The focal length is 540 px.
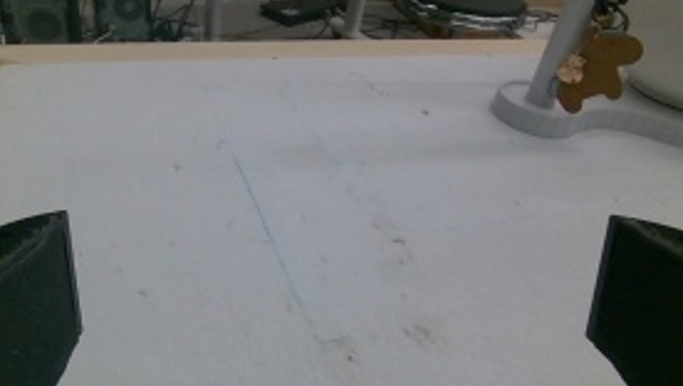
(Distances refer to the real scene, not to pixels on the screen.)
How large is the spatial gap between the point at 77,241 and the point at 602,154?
32.7cm

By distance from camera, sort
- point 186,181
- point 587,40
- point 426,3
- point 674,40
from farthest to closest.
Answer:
1. point 426,3
2. point 674,40
3. point 587,40
4. point 186,181

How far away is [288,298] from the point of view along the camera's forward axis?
22.3 cm

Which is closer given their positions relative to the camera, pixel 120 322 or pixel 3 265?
pixel 3 265

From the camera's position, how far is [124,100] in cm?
32.8

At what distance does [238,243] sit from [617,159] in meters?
0.265

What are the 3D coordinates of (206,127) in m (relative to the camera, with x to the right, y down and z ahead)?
(-0.082, -0.040, 0.319)

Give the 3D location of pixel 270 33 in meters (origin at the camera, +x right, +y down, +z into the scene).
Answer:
(-0.289, -0.642, 2.158)

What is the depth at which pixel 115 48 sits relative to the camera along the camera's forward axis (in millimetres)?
411

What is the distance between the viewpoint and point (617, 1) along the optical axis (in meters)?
0.337

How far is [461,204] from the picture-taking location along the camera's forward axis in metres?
0.301

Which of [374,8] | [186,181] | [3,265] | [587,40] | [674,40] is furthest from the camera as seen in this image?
[374,8]

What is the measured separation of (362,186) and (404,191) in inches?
0.93

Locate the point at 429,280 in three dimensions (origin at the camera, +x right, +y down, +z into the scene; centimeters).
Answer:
(3.9, 4.0, 24.7)

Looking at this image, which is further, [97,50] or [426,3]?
[426,3]

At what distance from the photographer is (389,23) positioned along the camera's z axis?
2.447 metres

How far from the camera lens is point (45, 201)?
0.242 meters

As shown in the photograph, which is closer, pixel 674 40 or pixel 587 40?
pixel 587 40

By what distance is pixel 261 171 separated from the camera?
0.958ft

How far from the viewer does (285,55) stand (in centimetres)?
45.4

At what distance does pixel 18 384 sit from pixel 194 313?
0.479 feet

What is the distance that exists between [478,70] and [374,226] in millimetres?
242

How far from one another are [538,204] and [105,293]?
0.233m
